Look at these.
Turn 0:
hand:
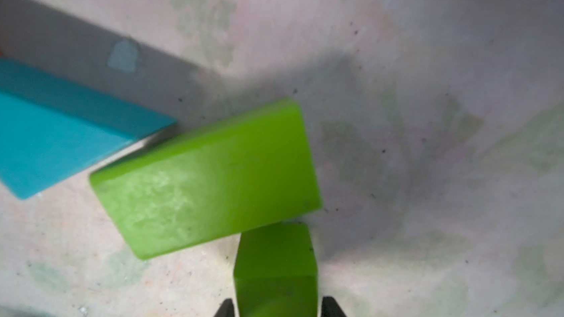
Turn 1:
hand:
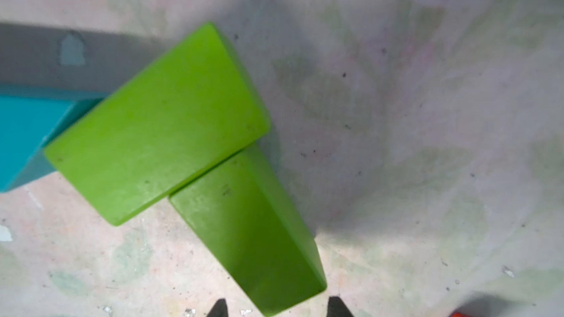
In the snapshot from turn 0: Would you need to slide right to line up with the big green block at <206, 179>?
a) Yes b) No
b)
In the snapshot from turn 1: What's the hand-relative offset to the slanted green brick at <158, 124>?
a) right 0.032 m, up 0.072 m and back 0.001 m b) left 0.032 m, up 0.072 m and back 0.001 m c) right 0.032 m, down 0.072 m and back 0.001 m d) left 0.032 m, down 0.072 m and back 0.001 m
b)
